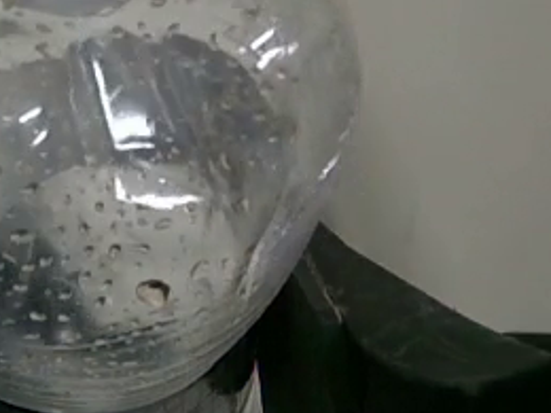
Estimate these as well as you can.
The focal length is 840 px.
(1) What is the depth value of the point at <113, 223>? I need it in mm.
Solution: ~77 mm
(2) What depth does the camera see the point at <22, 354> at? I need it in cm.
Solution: ~8.2 cm
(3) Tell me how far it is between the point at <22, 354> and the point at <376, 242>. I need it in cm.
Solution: ~83.6 cm
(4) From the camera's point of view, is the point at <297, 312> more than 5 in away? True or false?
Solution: false
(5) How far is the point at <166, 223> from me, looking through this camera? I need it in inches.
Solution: ~3.1 in
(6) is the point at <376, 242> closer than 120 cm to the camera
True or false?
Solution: true
